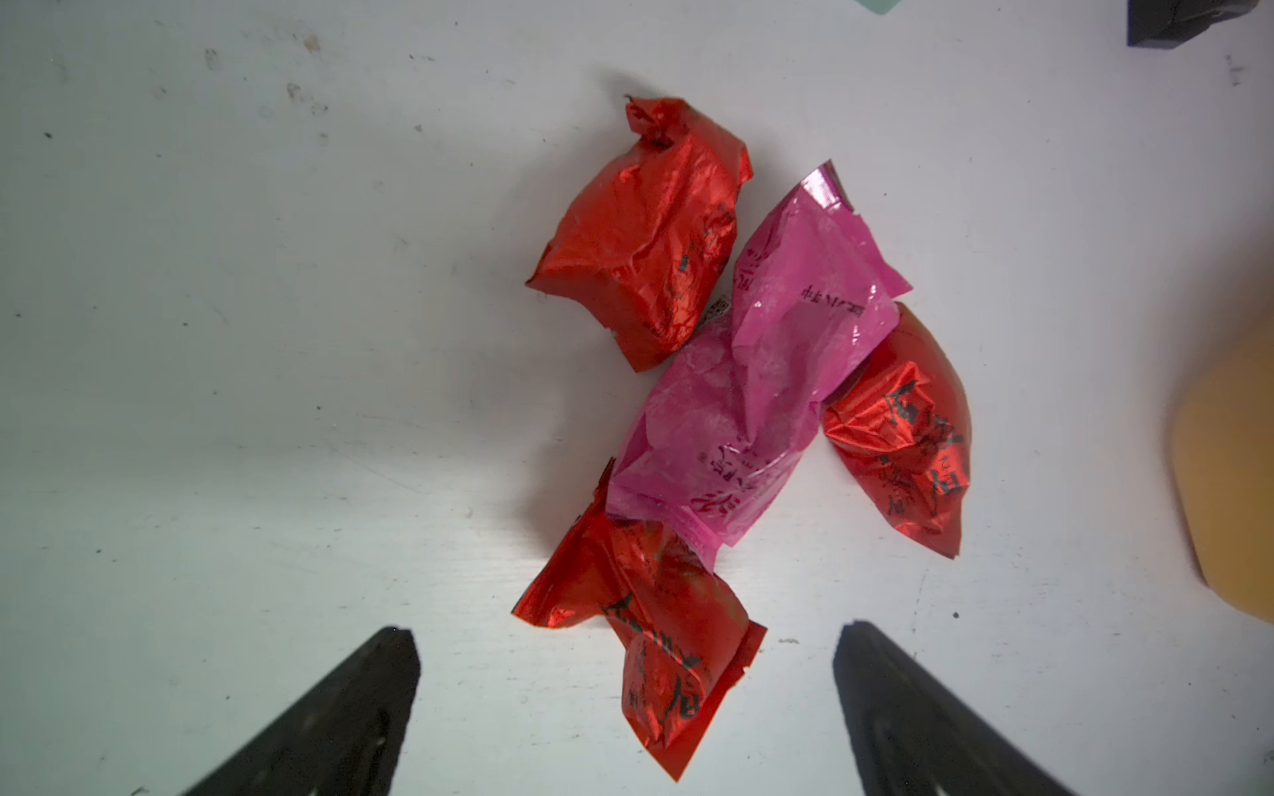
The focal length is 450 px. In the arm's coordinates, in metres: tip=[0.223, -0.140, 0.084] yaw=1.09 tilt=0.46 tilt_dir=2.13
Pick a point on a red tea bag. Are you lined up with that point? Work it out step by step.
Red tea bag: at (626, 573)
Going straight down, the gripper lands at: (598, 557)
Offset right in the image ≈ 0.008 m
Offset up in the image ≈ -0.005 m
Image right, in the arm's axes = (cos(yaw), sin(yaw)) = (cos(1.09), sin(1.09)) = (0.462, 0.887)
Image up, in the arm's axes = (-sin(yaw), cos(yaw)) = (-0.887, 0.462)
Move = offset right × image right + offset up × image up = 0.008 × (0.462, 0.887) + (-0.005) × (-0.887, 0.462) = (0.008, 0.005) m
Goal = tip + move = (0.223, -0.140) + (0.008, 0.005) = (0.231, -0.135) m
Length of the move = √(0.008² + 0.005²) = 0.009 m
Lined up (within 0.02 m)? 0.009 < 0.02, so yes
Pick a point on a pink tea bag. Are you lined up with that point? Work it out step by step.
Pink tea bag: at (723, 432)
Going straight down, the gripper lands at: (598, 557)
Offset right in the image ≈ 0.038 m
Offset up in the image ≈ 0.036 m
Image right, in the arm's axes = (cos(yaw), sin(yaw)) = (cos(1.09), sin(1.09)) = (0.462, 0.887)
Image up, in the arm's axes = (-sin(yaw), cos(yaw)) = (-0.887, 0.462)
Move = offset right × image right + offset up × image up = 0.038 × (0.462, 0.887) + 0.036 × (-0.887, 0.462) = (-0.014, 0.050) m
Goal = tip + move = (0.223, -0.140) + (-0.014, 0.050) = (0.209, -0.090) m
Length of the move = √((-0.014)² + 0.050²) = 0.052 m
Lined up (within 0.02 m)? 0.052 ≥ 0.02, so no
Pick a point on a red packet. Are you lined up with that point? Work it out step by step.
Red packet: at (896, 424)
Going straight down, the gripper lands at: (598, 557)
Offset right in the image ≈ 0.113 m
Offset up in the image ≈ 0.033 m
Image right, in the arm's axes = (cos(yaw), sin(yaw)) = (cos(1.09), sin(1.09)) = (0.462, 0.887)
Image up, in the arm's axes = (-sin(yaw), cos(yaw)) = (-0.887, 0.462)
Move = offset right × image right + offset up × image up = 0.113 × (0.462, 0.887) + 0.033 × (-0.887, 0.462) = (0.023, 0.115) m
Goal = tip + move = (0.223, -0.140) + (0.023, 0.115) = (0.246, -0.025) m
Length of the move = √(0.023² + 0.115²) = 0.117 m
Lined up (within 0.02 m)? 0.117 ≥ 0.02, so no
